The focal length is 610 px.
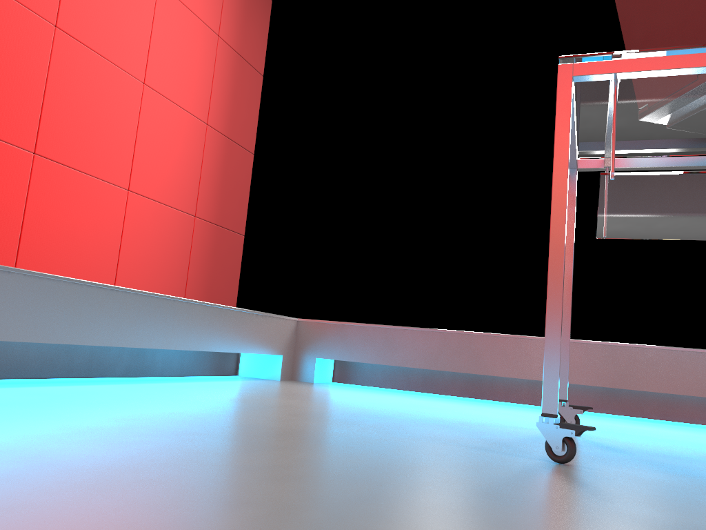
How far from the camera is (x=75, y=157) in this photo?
2425 mm

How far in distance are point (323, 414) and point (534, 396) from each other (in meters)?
1.25

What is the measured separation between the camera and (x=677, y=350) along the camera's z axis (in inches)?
79.5

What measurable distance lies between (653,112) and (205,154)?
2.43m

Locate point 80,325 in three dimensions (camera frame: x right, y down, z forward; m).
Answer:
(-0.65, 0.14, 1.45)

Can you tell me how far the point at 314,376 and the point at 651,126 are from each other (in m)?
1.58

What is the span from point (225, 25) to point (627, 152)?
253 centimetres

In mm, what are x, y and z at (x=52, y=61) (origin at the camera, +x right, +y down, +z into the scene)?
(-1133, -769, 2306)

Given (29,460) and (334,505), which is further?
(29,460)

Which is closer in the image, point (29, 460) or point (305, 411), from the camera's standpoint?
point (29, 460)

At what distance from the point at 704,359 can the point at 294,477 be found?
1770 mm

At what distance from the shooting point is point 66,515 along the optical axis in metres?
0.48

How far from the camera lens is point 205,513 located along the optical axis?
20.5 inches

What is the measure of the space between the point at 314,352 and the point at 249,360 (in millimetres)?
265

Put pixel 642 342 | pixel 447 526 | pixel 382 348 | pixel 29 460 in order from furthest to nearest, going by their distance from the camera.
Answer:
pixel 642 342
pixel 382 348
pixel 29 460
pixel 447 526

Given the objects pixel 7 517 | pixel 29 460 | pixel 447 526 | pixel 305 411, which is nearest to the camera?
pixel 7 517

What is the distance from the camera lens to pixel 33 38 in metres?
2.22

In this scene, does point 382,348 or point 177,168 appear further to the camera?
point 177,168

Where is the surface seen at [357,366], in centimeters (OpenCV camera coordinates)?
(2, 43, 261)

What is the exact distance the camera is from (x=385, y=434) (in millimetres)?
1127

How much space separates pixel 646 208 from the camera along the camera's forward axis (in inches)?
47.3

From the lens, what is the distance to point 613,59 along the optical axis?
41.6 inches

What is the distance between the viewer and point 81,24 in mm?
2429
